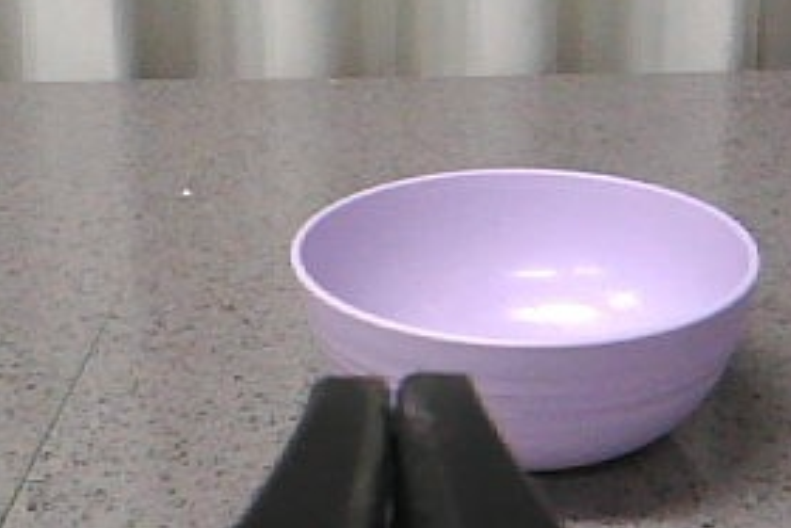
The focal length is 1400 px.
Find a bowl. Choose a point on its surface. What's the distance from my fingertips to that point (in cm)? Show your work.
Where the fingertips would meet: pixel (397, 481), depth ≈ 12.0 cm
Bowl: pixel (583, 292), depth ≈ 45.2 cm
Ahead = object depth - fingertip depth = 45.2 - 12.0 = 33.2 cm
Right of the fingertips ≈ 6.0 cm
Down from the fingertips ≈ 2.2 cm
Distance = sqrt(ahead^2 + right^2 + down^2) = sqrt(33.2^2 + 6.0^2 + 2.2^2) = 33.8 cm
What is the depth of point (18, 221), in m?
0.61
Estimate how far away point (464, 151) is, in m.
0.68
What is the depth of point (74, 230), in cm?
59.4
